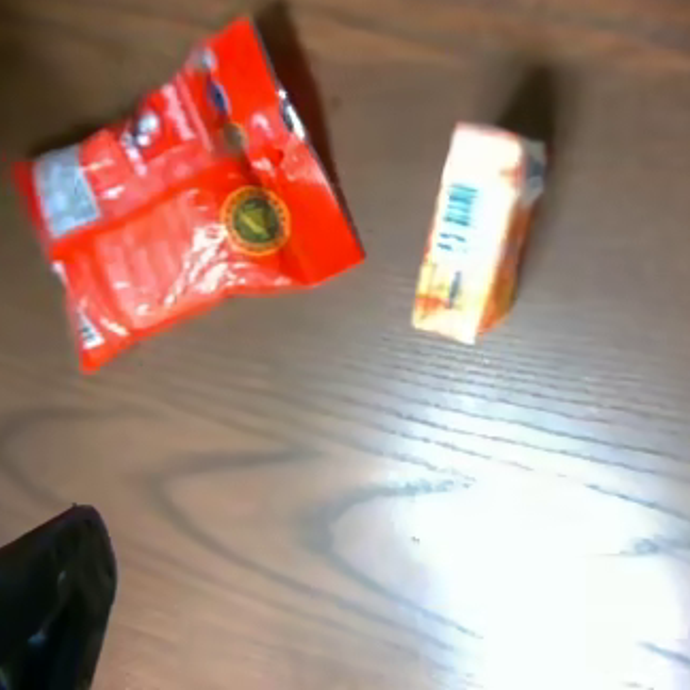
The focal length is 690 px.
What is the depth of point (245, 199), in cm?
28.7
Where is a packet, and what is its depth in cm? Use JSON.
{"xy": [186, 209], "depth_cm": 29.0}
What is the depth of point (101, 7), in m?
0.32
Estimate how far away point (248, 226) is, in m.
0.29
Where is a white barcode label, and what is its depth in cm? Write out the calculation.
Position in the image: (69, 203)
Edge pixels: (50, 152), (76, 228)
Apparent size = sqrt((76 - 50)**2 + (228 - 152)**2) = 80 px
Real size ~ 3.7 cm
Distance from the camera = focal length * real size / apparent size = 690 * 3.7 / 80 = 31.9 cm
